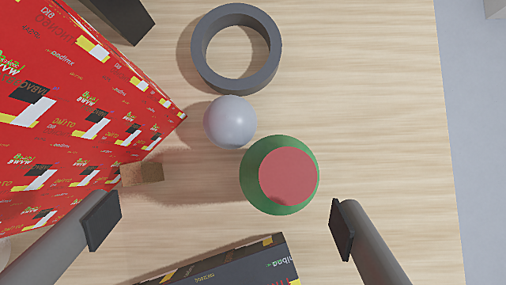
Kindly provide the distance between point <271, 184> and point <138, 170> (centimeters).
15.5

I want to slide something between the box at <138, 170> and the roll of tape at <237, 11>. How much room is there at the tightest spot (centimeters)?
10.3

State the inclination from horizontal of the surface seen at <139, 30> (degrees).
90

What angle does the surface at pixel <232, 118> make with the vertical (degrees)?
81

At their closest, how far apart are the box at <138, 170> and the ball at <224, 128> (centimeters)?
6.2

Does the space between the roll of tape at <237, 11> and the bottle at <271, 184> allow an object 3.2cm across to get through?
yes

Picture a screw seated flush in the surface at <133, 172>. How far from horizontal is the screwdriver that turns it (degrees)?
90

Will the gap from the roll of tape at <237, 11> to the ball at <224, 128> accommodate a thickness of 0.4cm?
yes

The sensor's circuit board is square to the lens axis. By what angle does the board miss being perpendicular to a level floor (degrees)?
84

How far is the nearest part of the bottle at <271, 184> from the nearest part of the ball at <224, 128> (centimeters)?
1.2

